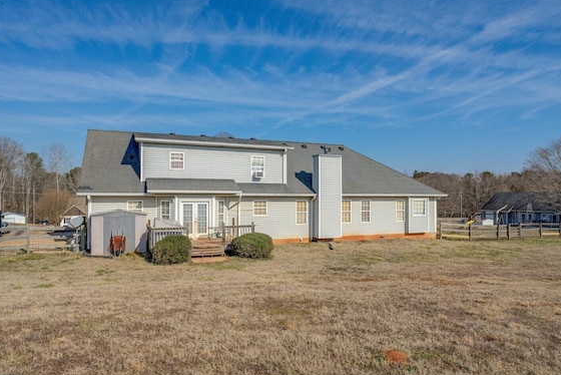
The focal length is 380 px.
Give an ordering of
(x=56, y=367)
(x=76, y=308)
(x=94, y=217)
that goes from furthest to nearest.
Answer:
(x=94, y=217) → (x=76, y=308) → (x=56, y=367)

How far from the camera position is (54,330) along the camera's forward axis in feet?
21.1

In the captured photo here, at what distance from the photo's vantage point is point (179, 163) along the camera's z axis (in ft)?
65.1

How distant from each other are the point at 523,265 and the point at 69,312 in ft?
50.5

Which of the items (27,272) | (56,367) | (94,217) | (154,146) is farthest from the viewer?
(154,146)

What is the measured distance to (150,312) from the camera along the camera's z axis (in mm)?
7609

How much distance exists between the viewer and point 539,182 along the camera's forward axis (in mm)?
44201

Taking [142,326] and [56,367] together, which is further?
[142,326]

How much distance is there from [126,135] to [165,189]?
647cm

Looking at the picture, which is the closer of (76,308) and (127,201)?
(76,308)

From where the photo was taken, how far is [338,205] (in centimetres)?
2182

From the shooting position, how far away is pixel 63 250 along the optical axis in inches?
693

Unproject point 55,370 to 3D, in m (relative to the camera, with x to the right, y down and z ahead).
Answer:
(-2.87, 2.34, 4.92)

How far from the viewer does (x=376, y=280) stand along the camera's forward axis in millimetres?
11494

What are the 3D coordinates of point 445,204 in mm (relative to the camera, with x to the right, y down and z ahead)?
(29713, 2982, 69306)

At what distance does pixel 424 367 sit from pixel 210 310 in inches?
168

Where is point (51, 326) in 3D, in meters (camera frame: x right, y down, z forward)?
(-3.96, 2.40, 6.65)

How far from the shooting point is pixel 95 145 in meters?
21.0

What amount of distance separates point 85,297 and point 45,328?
7.91 feet

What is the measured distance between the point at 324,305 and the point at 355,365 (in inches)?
120

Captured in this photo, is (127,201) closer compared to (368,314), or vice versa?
(368,314)

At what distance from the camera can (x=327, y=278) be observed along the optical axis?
38.7 feet

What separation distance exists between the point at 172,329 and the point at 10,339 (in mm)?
2438
